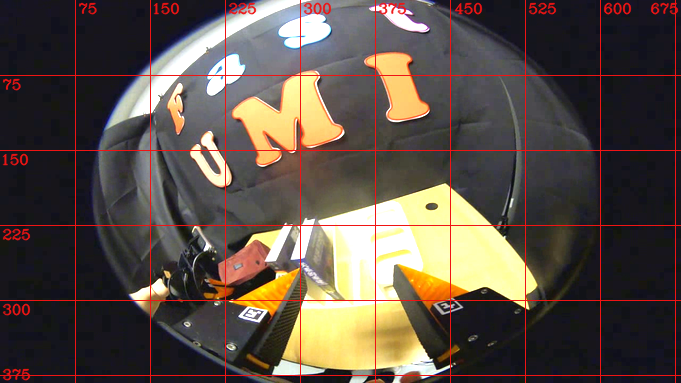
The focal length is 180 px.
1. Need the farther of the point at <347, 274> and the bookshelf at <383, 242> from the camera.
The point at <347, 274>
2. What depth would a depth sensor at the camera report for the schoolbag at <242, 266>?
Roughly 20.4in
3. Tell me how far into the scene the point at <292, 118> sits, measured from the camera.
Roughly 20.6in
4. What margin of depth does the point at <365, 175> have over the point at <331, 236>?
Roughly 6.3in
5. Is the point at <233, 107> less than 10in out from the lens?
No
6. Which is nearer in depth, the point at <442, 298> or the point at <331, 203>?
The point at <442, 298>
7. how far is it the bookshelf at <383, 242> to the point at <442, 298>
Roughly 12.1in
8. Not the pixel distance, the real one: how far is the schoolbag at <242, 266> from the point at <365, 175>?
Roughly 24.7in
